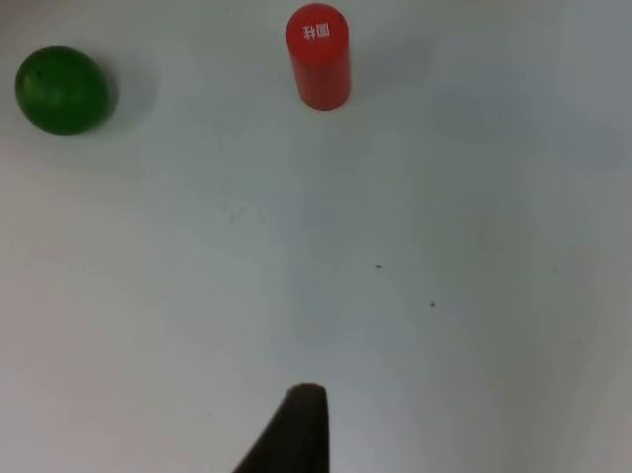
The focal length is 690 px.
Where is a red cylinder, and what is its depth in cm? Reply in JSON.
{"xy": [319, 53], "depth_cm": 31.8}
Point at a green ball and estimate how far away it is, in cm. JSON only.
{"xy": [61, 91], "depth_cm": 33.9}
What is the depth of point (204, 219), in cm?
36.4
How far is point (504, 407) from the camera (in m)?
0.340
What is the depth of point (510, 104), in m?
0.374
